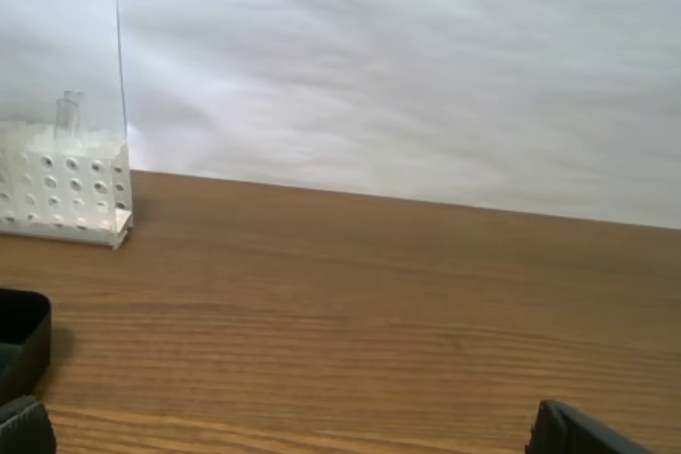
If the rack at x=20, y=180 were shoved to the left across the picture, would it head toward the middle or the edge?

the edge

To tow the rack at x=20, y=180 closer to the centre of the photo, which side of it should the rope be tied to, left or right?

right

